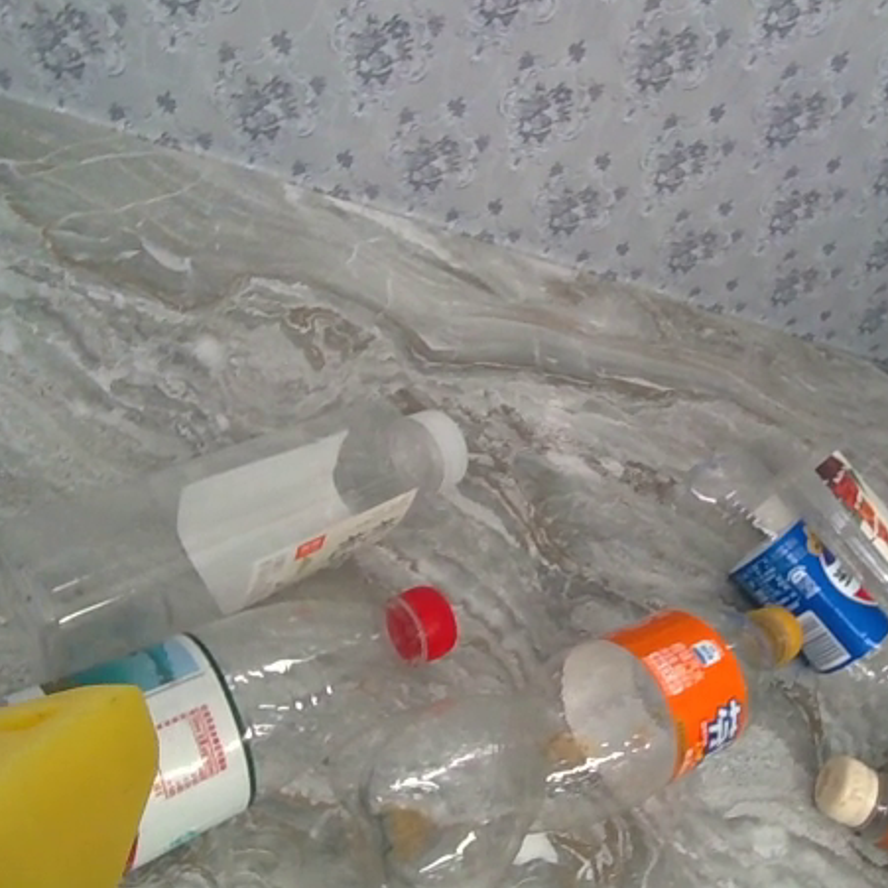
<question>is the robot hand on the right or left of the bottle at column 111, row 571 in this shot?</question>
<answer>right</answer>
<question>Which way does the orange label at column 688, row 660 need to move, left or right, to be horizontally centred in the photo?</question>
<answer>left</answer>
